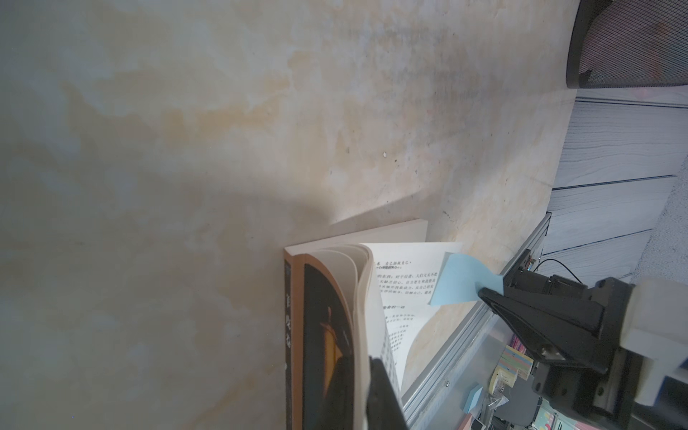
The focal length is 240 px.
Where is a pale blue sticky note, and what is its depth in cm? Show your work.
Pixel: (458, 279)
Edges: (466, 254), (466, 301)
Apparent size = 301 - 254 = 47 px
True size ≈ 4.2 cm
Depth = focal length × true size / apparent size = 240 × 4.2 / 47 = 21.4 cm
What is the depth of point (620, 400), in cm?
15.6
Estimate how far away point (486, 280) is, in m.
0.212
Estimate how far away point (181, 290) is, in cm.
11.2
